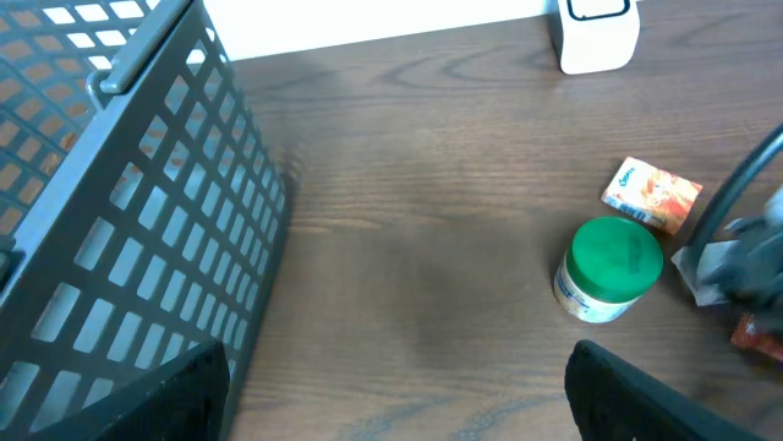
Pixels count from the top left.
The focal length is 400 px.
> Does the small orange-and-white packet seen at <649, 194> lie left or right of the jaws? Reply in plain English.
The small orange-and-white packet seen at <649, 194> lies to the gripper's right.
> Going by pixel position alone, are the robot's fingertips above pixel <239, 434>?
Yes.
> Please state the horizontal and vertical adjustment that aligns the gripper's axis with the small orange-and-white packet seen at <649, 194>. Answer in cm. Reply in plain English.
To center the small orange-and-white packet seen at <649, 194> on the tool axis, the gripper moves 25.1 cm right and 7.5 cm down.
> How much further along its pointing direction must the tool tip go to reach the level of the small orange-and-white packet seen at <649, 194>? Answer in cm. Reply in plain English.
The approach depth from the fingertips to the small orange-and-white packet seen at <649, 194> is about 29.2 cm.
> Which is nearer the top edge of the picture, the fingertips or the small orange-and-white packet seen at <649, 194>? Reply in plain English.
The small orange-and-white packet seen at <649, 194> is nearer the top of the picture than the fingertips.
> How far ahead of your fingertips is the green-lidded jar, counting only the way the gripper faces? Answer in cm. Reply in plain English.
Measured along the approach axis, the fingertips are short of the green-lidded jar by 18.8 cm.
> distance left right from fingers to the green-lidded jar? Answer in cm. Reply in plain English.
The left-right offset of the green-lidded jar with respect to the end effector is 16.6 cm right.
